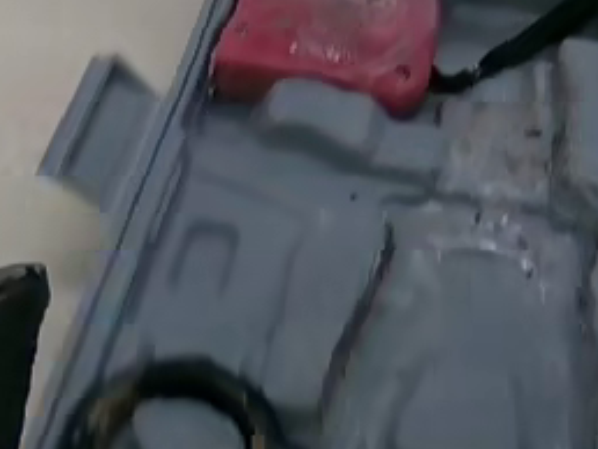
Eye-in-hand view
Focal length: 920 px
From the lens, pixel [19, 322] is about 9.3 centimetres away.
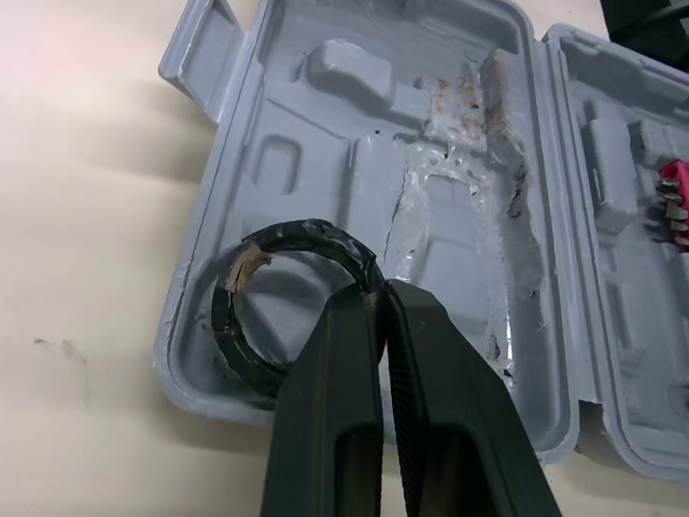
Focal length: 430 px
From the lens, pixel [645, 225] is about 19.2 centimetres away.
